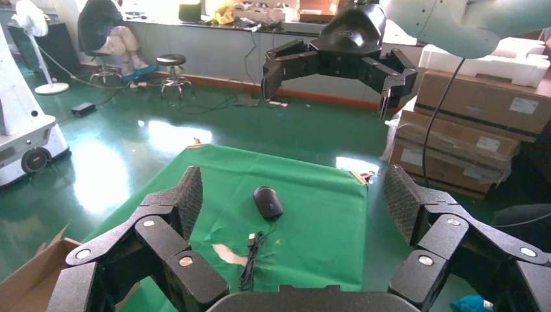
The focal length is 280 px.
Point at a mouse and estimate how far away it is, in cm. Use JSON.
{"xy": [268, 202], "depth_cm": 70.9}
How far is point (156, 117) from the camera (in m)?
3.154
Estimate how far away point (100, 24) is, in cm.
337.5
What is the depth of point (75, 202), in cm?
204.2
